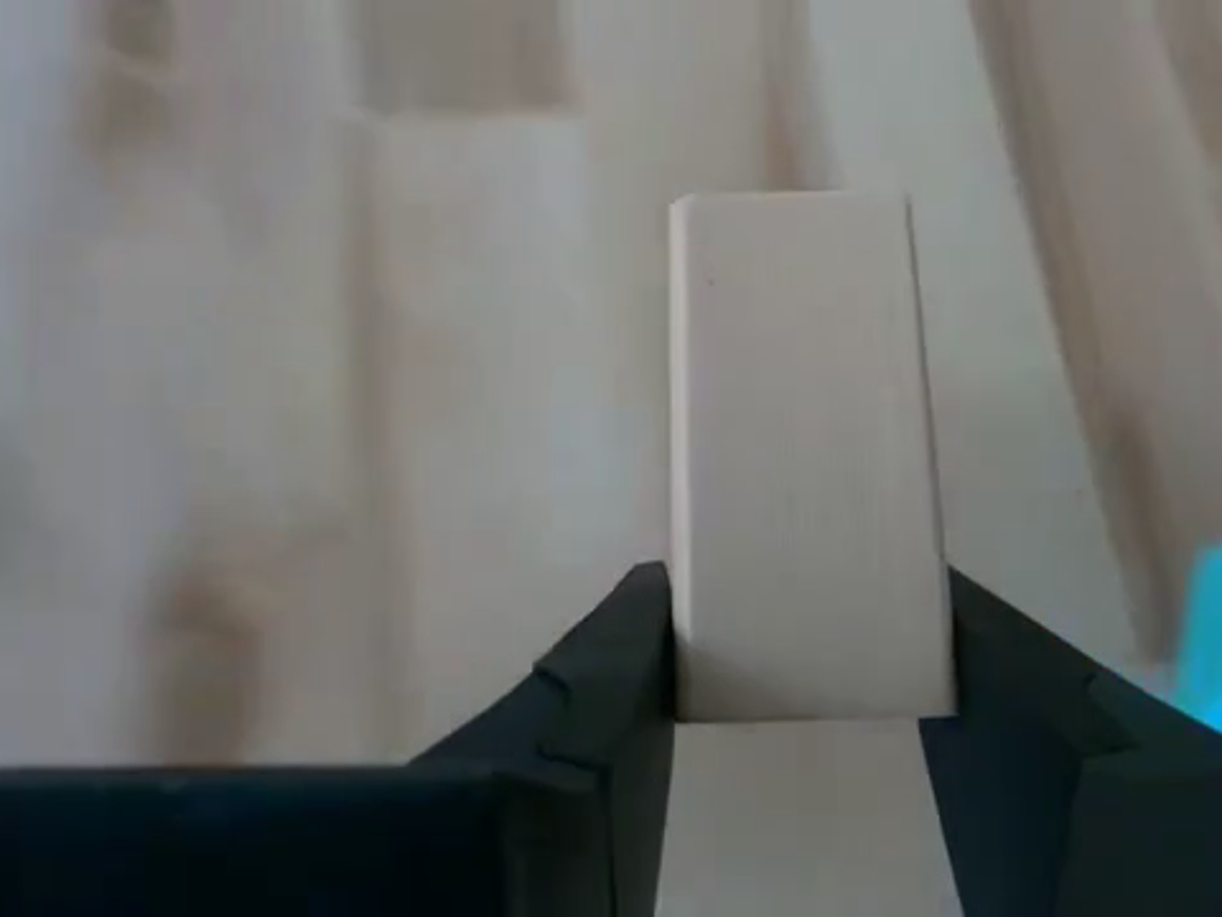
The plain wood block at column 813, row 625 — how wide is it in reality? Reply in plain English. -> I'd put it at 2.7 centimeters.
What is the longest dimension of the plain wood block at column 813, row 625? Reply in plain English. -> Estimated 5.5 centimeters.
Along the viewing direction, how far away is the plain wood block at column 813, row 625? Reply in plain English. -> It's 8.1 centimeters away.
